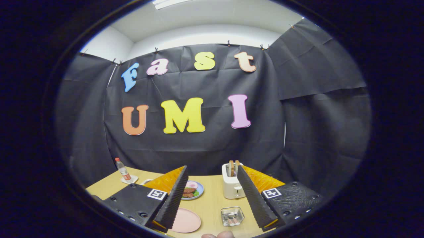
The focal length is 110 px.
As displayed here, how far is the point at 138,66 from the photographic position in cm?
81.4

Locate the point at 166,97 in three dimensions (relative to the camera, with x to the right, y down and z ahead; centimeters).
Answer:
(-42.2, -23.9, 83.8)

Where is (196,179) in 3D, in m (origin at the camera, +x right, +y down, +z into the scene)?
(-0.131, 0.469, 0.643)

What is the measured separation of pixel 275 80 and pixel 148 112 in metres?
1.250

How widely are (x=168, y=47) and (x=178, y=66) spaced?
464 millimetres

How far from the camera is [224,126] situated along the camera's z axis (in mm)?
851

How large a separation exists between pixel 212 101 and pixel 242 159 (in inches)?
24.53

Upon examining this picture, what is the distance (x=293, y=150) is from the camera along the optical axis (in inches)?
27.38

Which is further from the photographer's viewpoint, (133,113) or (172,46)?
(172,46)

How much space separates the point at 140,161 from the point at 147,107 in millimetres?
590

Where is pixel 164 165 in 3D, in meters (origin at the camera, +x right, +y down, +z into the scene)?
(-0.441, 0.442, 0.778)

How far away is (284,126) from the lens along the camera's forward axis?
82.9cm

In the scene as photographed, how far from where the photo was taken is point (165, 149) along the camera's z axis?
0.795 m

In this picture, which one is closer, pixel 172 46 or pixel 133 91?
pixel 133 91

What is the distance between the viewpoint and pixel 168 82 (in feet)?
2.782

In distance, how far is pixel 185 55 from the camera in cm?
88.7

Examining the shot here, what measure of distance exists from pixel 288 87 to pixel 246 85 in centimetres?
40.5

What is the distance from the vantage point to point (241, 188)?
359mm

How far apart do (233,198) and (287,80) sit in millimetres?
1090

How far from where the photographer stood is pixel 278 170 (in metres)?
0.797
